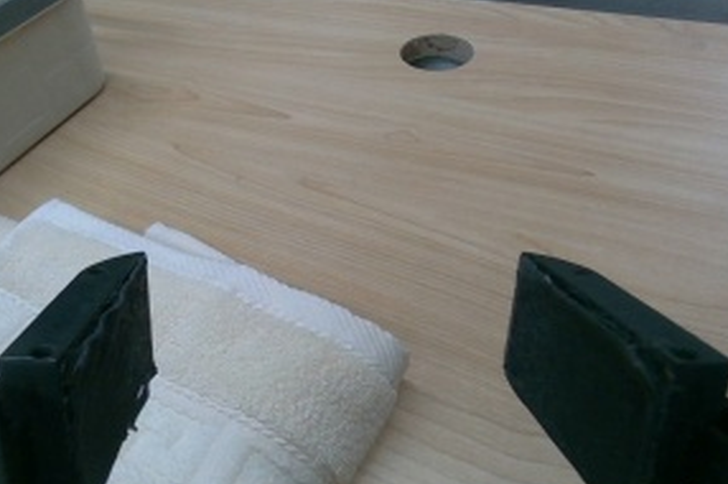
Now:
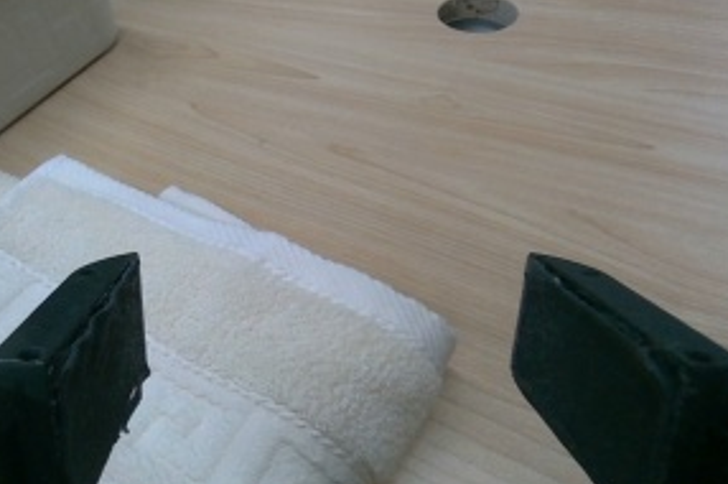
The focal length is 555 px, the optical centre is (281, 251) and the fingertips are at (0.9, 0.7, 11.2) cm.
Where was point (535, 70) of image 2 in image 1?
[488, 104]
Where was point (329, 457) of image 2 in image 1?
[294, 462]
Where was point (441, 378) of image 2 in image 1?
[395, 390]
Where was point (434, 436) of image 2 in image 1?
[391, 442]
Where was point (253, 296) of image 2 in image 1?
[226, 323]
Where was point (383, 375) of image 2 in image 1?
[341, 389]
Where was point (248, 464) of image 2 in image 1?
[222, 470]
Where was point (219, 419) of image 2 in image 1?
[198, 431]
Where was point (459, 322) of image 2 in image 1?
[415, 339]
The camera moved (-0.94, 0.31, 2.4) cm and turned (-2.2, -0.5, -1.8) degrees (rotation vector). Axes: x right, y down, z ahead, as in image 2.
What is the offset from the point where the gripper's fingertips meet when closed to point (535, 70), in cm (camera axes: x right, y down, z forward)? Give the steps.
Same point in image 1: (488, 104)
Lens distortion: small
Without the rotation = (488, 104) rotated by (2.2, 0.5, 1.8) degrees = (501, 87)
Disparity in x = 501 - 535 = -34 px
Pixels from centre = 501 - 281 = 220 px
Depth = (focal length * move right - pixels from centre * move ahead) / disparity = (555 * (-0.94) - 220 * 2.4) / (-34) = (-521.7 - 528) / (-34) = -1049.7 / (-34) = 30.9 cm
Right of the camera: about 14.3 cm
Down from the camera: about -10.2 cm
From the fingertips = (right, down, depth) - fingertips = (14.3, -10.2, 30.9) - (0.9, 0.7, 11.2) = (13.4, -10.9, 19.7) cm
Between the fingers? no
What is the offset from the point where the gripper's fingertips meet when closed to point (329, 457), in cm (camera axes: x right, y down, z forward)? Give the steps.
Same point in image 1: (294, 462)
Lens distortion: small
Without the rotation = (294, 462) rotated by (2.2, 0.5, 1.8) degrees = (292, 438)
Disparity in x = 292 - 329 = -37 px
Pixels from centre = 292 - 281 = 11 px
Depth = (focal length * move right - pixels from centre * move ahead) / disparity = (555 * (-0.94) - 11 * 2.4) / (-37) = (-521.7 - 26.4) / (-37) = -548.1 / (-37) = 14.8 cm
Right of the camera = (x - centre x) * depth / focal length = (329 - 281) * 14.8 / 555 = 1.3 cm
Down from the camera = (y - centre y) * depth / focal length = (457 - 251) * 14.8 / 555 = 5.5 cm
From the fingertips = (right, down, depth) - fingertips = (1.3, 5.5, 14.8) - (0.9, 0.7, 11.2) = (0.4, 4.8, 3.6) cm
Between the fingers? no
